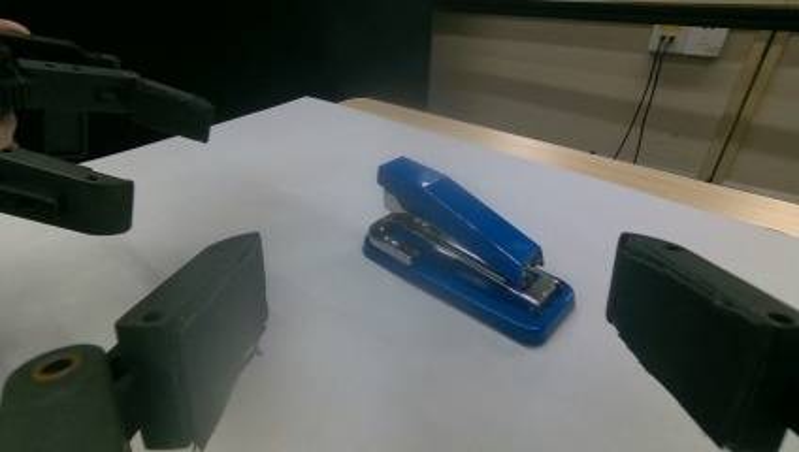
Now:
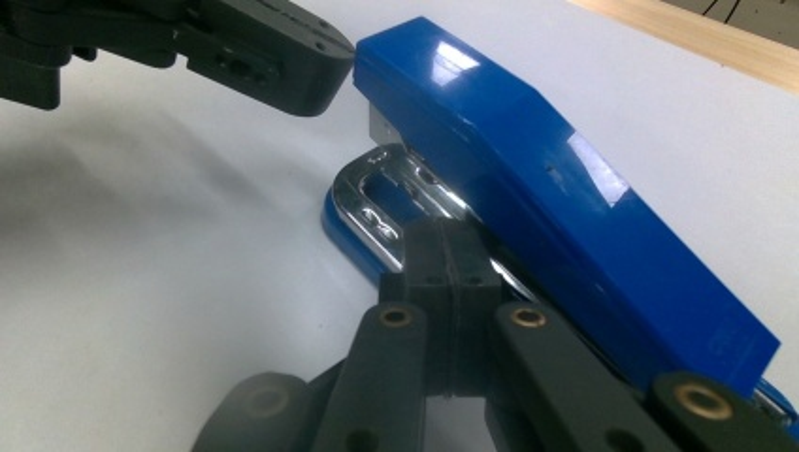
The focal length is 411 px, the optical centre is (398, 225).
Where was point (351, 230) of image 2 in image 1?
[380, 249]
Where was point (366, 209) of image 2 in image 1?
[385, 238]
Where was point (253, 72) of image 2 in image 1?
moved
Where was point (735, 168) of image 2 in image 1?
[569, 213]
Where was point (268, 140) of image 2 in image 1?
[330, 223]
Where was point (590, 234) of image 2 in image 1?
[469, 218]
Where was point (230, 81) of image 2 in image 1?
moved
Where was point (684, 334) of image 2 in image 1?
[504, 244]
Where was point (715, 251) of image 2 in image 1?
[555, 246]
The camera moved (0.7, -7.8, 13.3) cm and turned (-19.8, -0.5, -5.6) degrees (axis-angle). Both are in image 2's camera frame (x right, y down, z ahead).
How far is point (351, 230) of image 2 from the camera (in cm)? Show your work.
Match in image 1: (380, 249)
Lens distortion: small
Corrected for the turn = (380, 249) rotated by (19.8, 0.5, 5.6) degrees = (388, 102)
Shift in y = 102 − 230 = -128 px
Pixels from centre = 102 − 225 = -123 px
Depth = (focal length × move down − pixels from centre × move ahead) ÷ shift = (411 × (-7.8) − (-123) × 13.3) ÷ (-128) = (-3205.8 − (-1635.9)) ÷ (-128) = -1569.9 ÷ (-128) = 12.3 cm
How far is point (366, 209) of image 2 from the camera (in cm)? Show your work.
Match in image 1: (385, 238)
Lens distortion: small
Corrected for the turn = (385, 238) rotated by (19.8, 0.5, 5.6) degrees = (394, 91)
Shift in y = 91 − 209 = -118 px
Pixels from centre = 91 − 225 = -134 px
Depth = (focal length × move down − pixels from centre × move ahead) ÷ shift = (411 × (-7.8) − (-134) × 13.3) ÷ (-118) = (-3205.8 − (-1782.2)) ÷ (-118) = -1423.6 ÷ (-118) = 12.1 cm
